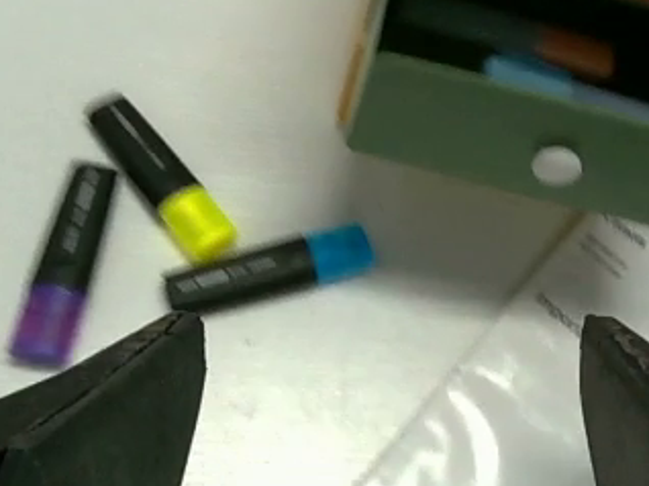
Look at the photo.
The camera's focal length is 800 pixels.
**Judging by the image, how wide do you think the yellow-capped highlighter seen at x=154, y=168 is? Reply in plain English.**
Measured across, the yellow-capped highlighter seen at x=154, y=168 comes to 0.026 m.

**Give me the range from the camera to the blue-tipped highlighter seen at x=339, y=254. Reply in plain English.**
The camera is separated from the blue-tipped highlighter seen at x=339, y=254 by 0.416 m.

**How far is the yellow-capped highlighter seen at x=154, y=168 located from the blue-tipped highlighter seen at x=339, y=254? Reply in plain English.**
The distance of the yellow-capped highlighter seen at x=154, y=168 from the blue-tipped highlighter seen at x=339, y=254 is about 0.104 m.

